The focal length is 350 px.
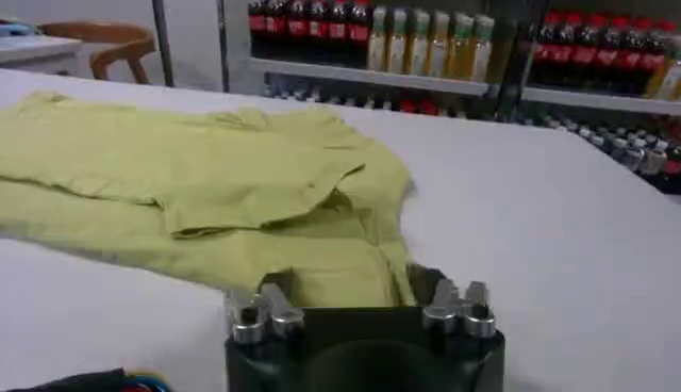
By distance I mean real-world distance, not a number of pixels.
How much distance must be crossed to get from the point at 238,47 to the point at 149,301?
1.257 metres

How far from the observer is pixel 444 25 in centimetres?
117.5

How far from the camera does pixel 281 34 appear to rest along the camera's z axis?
124.9cm

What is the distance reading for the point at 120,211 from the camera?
0.950 ft

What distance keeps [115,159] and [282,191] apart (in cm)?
19.5

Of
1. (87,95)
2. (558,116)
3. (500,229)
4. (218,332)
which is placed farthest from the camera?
(558,116)

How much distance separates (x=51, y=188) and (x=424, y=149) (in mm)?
401

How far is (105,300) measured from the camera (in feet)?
0.689

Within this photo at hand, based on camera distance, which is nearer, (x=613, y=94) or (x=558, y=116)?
(x=613, y=94)

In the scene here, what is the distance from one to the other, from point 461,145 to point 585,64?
103.4cm

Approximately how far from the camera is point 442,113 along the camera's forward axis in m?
1.358

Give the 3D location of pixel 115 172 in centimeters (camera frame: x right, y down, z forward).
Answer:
(-22.7, -3.0, 34.6)

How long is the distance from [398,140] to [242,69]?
0.989m

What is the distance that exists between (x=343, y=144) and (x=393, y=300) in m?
0.263

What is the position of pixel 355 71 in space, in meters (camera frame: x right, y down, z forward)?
(0.040, -0.460, 1.241)

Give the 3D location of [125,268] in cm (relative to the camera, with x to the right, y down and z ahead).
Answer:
(-14.7, 4.4, 23.5)

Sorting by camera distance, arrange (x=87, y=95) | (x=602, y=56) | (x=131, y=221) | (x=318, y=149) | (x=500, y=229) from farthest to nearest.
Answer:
(x=602, y=56) → (x=87, y=95) → (x=318, y=149) → (x=500, y=229) → (x=131, y=221)

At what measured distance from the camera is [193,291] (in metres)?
0.223

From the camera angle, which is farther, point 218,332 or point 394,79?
point 394,79

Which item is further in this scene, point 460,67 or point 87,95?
point 460,67

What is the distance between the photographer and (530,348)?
0.204 m

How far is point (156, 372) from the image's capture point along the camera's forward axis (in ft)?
0.572

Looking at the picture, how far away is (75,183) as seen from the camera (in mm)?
319
